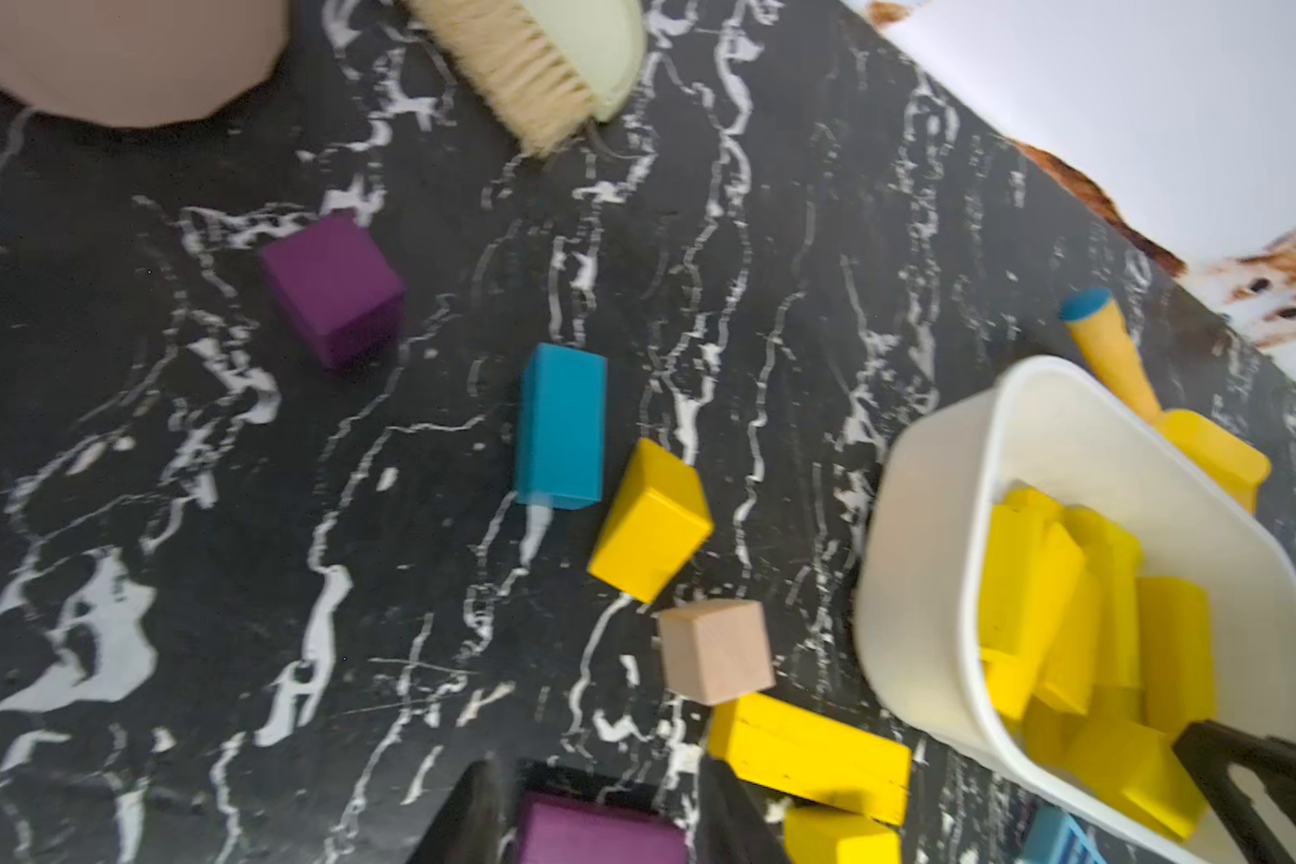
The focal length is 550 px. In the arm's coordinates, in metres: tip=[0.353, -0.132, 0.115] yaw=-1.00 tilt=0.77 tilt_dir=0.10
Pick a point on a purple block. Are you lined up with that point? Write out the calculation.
Purple block: pixel (599, 858)
Spot straight below the gripper: (481, 695)
Gap right in the picture ≈ 0.037 m
Gap up in the picture ≈ -0.048 m
Picture right, in the arm's axes = (cos(yaw), sin(yaw)) = (cos(-1.00), sin(-1.00)) = (0.540, -0.841)
Picture up, in the arm's axes = (-sin(yaw), cos(yaw)) = (0.841, 0.540)
Move = gap right × picture right + gap up × picture up = 0.037 × (0.540, -0.841) + (-0.048) × (0.841, 0.540) = (-0.020, -0.057) m
Goal = tip + move = (0.353, -0.132) + (-0.020, -0.057) = (0.333, -0.189) m
Length of the move = √((-0.020)² + (-0.057)²) = 0.060 m
Lined up (within 0.02 m)? 0.060 ≥ 0.02, so no
